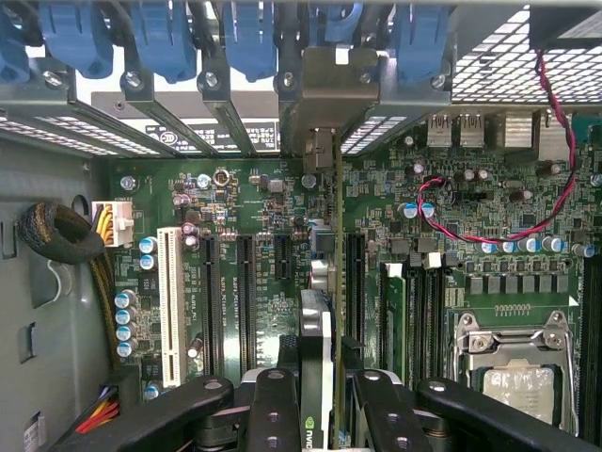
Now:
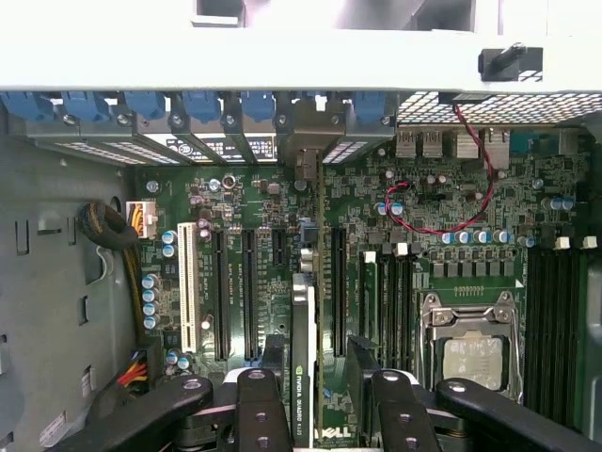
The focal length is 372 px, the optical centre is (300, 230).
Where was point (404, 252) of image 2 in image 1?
[437, 264]
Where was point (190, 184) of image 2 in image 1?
[174, 180]
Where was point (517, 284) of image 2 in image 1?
[571, 302]
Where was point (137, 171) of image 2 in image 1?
[110, 165]
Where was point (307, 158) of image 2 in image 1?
[319, 141]
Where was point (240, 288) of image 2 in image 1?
[235, 307]
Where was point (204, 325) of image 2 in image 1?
[191, 352]
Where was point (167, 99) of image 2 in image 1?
[119, 48]
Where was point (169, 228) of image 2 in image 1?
[149, 234]
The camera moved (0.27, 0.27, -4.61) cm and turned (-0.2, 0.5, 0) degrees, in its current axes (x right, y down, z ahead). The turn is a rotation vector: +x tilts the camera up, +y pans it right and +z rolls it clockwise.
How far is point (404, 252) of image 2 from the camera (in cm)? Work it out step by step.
In image 1: (437, 264)
Lens distortion: small
Corrected for the turn = (437, 264) rotated by (0.2, -0.5, 0) degrees = (433, 263)
Disparity in x = 433 − 404 = 29 px
Pixels from centre = 433 − 300 = 133 px
Depth = (focal length × move right − pixels from centre × move ahead) ÷ disparity = (372 × 0.27 − 133 × (-4.61)) ÷ 29 = (100.44 − (-613.13)) ÷ 29 = 713.57 ÷ 29 = 24.6 cm
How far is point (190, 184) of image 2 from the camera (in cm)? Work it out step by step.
In image 1: (174, 180)
Lens distortion: small
Corrected for the turn = (174, 180) rotated by (0.2, -0.5, 0) degrees = (170, 179)
Disparity in x = 170 − 190 = -20 px
Pixels from centre = 170 − 300 = -130 px
Depth = (focal length × move right − pixels from centre × move ahead) ÷ disparity = (372 × 0.27 − (-130) × (-4.61)) ÷ (-20) = (100.44 − 599.3) ÷ (-20) = -498.86 ÷ (-20) = 24.9 cm
